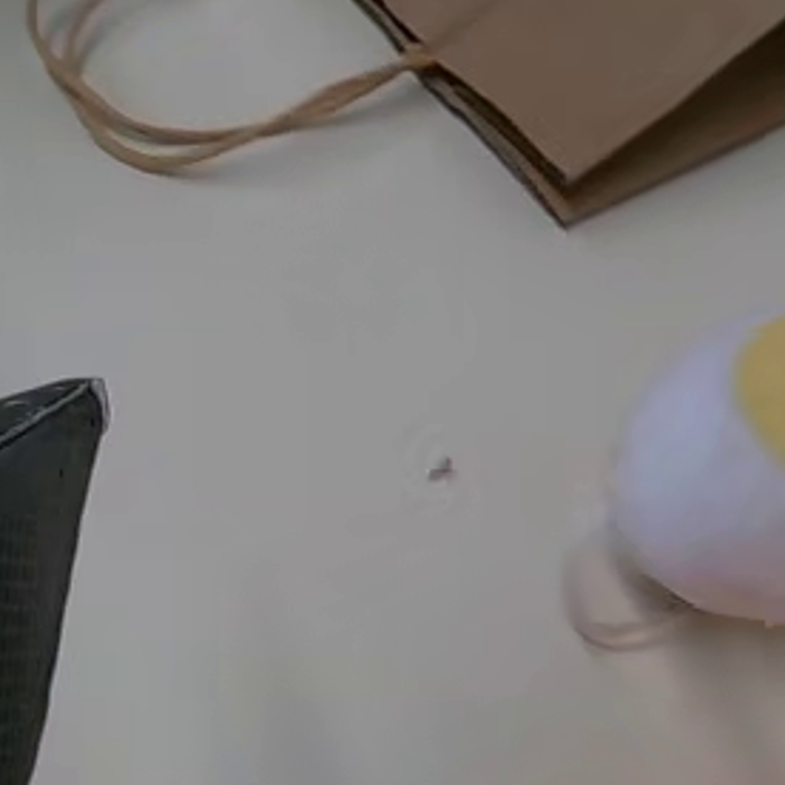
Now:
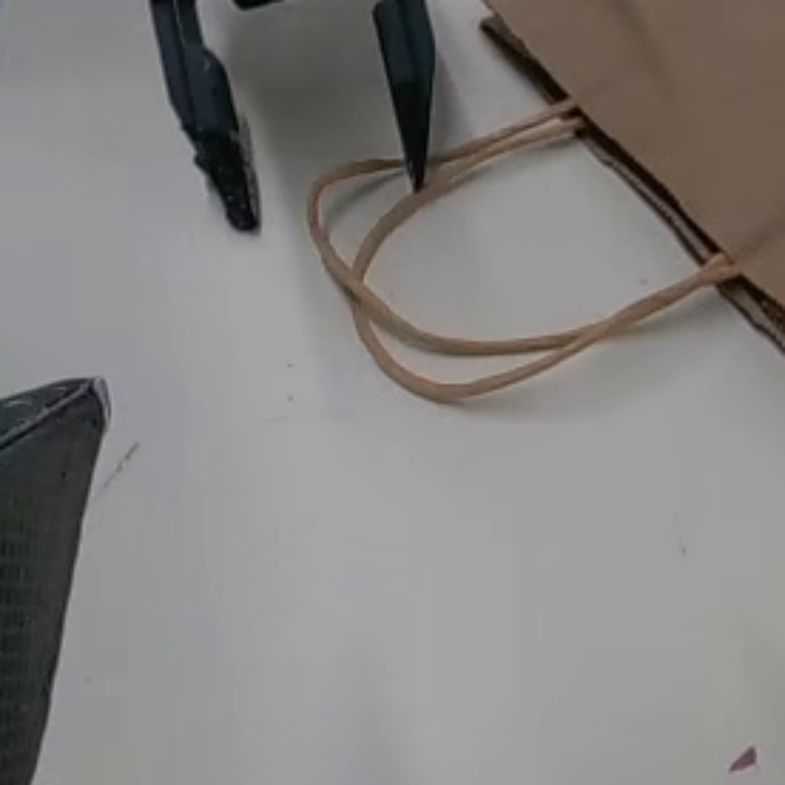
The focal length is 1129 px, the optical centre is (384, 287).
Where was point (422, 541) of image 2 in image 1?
[137, 301]
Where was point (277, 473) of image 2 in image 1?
out of view
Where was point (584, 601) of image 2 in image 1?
[287, 342]
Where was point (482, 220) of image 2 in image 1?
[199, 22]
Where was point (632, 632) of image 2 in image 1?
[330, 365]
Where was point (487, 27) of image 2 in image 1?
out of view
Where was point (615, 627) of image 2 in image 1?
[315, 361]
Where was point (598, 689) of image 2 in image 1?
[298, 413]
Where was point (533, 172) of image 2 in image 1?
out of view
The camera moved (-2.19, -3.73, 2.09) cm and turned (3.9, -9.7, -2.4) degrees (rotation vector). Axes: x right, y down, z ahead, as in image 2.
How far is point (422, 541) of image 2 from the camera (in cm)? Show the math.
In image 1: (137, 301)
Lens distortion: small
Corrected for the turn = (137, 301) rotated by (-3.9, 9.7, 2.4) degrees = (330, 371)
Disparity in y = 371 − 541 = -170 px
Pixels from centre = 371 − 287 = 84 px
Depth = (focal length × move down − pixels from centre × move ahead) / disparity = (1129 × (-3.73) − 84 × 2.09) / (-170) = (-4211.17 − 175.56) / (-170) = -4386.73 / (-170) = 25.8 cm
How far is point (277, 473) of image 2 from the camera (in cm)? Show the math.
In image 1: out of view, so can't triangulate
Depth ≈ 26.7 cm
